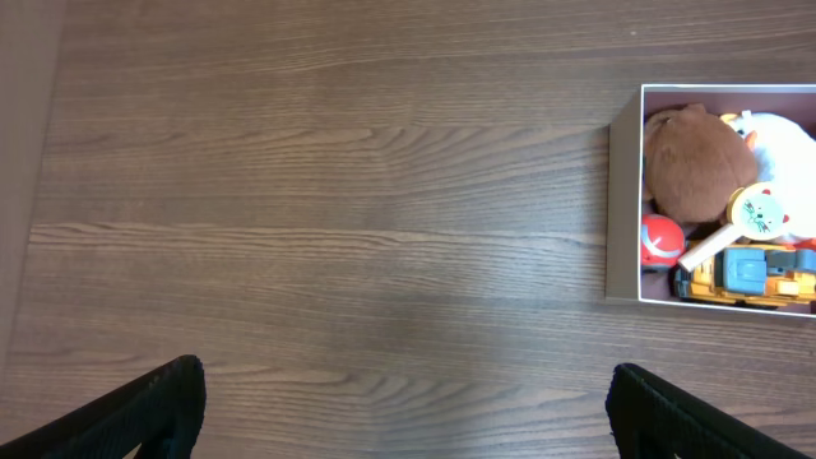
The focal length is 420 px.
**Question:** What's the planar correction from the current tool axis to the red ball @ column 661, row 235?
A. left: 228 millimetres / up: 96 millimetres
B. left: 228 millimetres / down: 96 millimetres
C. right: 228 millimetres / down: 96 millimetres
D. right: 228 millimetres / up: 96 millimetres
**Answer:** C

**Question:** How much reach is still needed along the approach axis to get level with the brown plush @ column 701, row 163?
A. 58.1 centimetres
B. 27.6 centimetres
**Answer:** B

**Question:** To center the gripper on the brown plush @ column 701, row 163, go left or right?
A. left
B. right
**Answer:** B

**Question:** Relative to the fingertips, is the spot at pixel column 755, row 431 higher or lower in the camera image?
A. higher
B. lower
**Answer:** B

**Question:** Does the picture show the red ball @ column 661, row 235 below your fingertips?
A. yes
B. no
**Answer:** B

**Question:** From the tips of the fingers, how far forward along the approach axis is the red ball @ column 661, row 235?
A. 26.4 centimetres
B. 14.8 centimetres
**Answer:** A

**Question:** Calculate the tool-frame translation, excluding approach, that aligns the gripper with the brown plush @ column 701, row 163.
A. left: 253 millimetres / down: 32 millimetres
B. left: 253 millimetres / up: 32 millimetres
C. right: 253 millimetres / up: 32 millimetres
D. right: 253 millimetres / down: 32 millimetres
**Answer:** D

